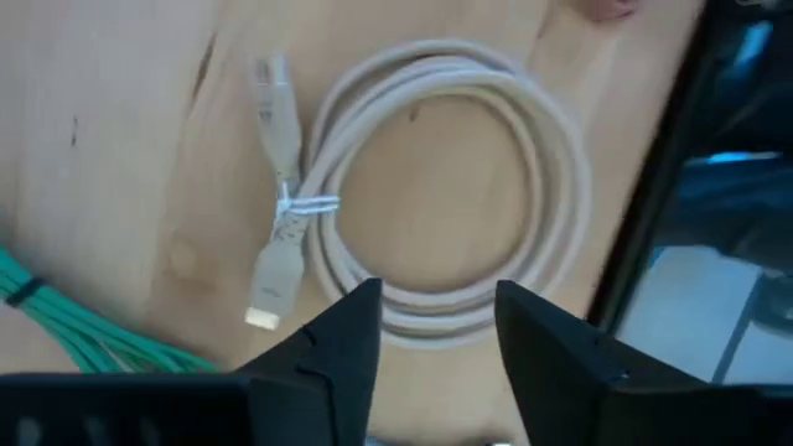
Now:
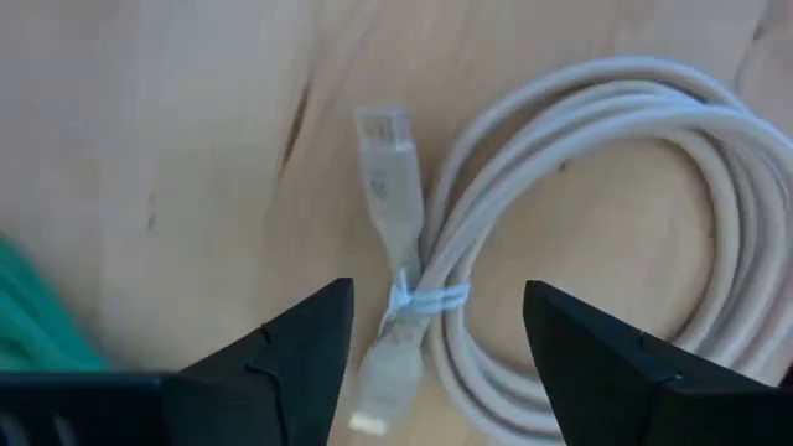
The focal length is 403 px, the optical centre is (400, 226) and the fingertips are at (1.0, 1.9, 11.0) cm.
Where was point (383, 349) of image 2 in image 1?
[270, 248]
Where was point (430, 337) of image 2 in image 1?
[309, 238]
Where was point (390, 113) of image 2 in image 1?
[275, 58]
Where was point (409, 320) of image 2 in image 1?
[291, 222]
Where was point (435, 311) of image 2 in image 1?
[312, 214]
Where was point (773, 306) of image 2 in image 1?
[566, 232]
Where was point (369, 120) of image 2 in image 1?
[259, 63]
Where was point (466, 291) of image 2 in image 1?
[337, 202]
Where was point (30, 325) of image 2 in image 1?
out of view
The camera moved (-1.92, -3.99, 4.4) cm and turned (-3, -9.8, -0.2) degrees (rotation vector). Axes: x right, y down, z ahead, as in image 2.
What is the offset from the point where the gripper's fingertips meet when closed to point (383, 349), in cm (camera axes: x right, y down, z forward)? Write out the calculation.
In image 1: (270, 248)
Lens distortion: small
With the camera's turn undone = (270, 248) rotated by (3, 9.8, 0.2) degrees = (343, 226)
Disparity in y = 226 - 349 = -123 px
Pixels from centre = 226 - 226 = 0 px
Depth = (focal length · move down - pixels from centre · move ahead) / disparity = (403 · (-3.99) - 0 · 4.4) / (-123) = (-1607.97 - 0) / (-123) = -1607.97 / (-123) = 13.1 cm
Right of the camera = (x - centre x) · depth / focal length = (383 - 400) · 13.1 / 403 = -0.6 cm
Down from the camera = (y - centre y) · depth / focal length = (349 - 226) · 13.1 / 403 = 4.0 cm
From the fingertips = (right, down, depth) - fingertips = (-0.6, 4.0, 13.1) - (1.0, 1.9, 11.0) = (-1.6, 2.1, 2.1) cm
Is that point where the fingertips would close? no
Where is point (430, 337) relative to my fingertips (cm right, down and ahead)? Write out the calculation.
In image 1: (309, 238)
Lens distortion: small
With the camera's turn undone = (309, 238) rotated by (3, 9.8, 0.2) degrees = (379, 217)
Disparity in y = 217 - 337 = -120 px
Pixels from centre = 217 - 226 = -9 px
Depth = (focal length · move down - pixels from centre · move ahead) / disparity = (403 · (-3.99) - (-9) · 4.4) / (-120) = (-1607.97 - (-39.6)) / (-120) = -1568.37 / (-120) = 13.1 cm
Right of the camera = (x - centre x) · depth / focal length = (430 - 400) · 13.1 / 403 = 1.0 cm
Down from the camera = (y - centre y) · depth / focal length = (337 - 226) · 13.1 / 403 = 3.6 cm
From the fingertips = (right, down, depth) - fingertips = (1.0, 3.6, 13.1) - (1.0, 1.9, 11.0) = (0.0, 1.7, 2.1) cm
Is that point where the fingertips would close? no
